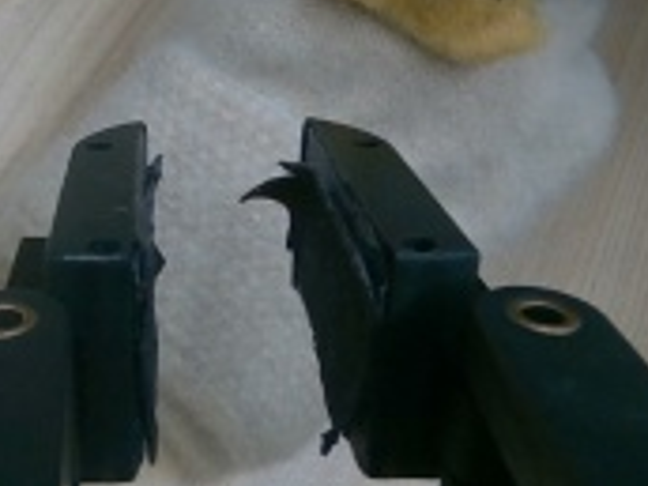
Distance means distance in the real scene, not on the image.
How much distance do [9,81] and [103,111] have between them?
27mm

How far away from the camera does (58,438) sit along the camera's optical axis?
5.9 centimetres

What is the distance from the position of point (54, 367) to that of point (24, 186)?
12.4 cm

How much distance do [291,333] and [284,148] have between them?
39 millimetres

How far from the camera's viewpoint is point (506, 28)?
14.3 centimetres

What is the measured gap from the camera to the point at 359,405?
0.085 metres

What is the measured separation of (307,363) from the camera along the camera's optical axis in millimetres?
170

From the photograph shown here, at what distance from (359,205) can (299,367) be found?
86 mm

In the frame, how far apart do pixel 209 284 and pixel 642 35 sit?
0.194 metres

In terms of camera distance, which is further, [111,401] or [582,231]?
[582,231]

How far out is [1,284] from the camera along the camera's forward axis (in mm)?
172

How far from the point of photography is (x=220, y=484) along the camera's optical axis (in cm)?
17.7

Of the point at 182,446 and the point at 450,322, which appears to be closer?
the point at 450,322

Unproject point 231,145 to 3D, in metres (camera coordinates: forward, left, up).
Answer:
(0.175, 0.020, 0.021)

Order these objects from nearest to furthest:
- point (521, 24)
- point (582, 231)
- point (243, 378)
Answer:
point (521, 24)
point (243, 378)
point (582, 231)

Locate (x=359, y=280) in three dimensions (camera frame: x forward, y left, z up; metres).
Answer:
(0.085, -0.003, -0.004)

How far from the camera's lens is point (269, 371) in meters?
0.168

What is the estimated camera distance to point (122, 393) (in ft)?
0.268

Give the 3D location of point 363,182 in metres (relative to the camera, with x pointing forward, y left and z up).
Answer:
(0.094, -0.004, 0.007)

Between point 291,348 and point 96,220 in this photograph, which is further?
point 291,348

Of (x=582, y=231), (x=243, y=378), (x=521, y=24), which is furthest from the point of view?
(x=582, y=231)

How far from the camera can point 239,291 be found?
0.168 metres
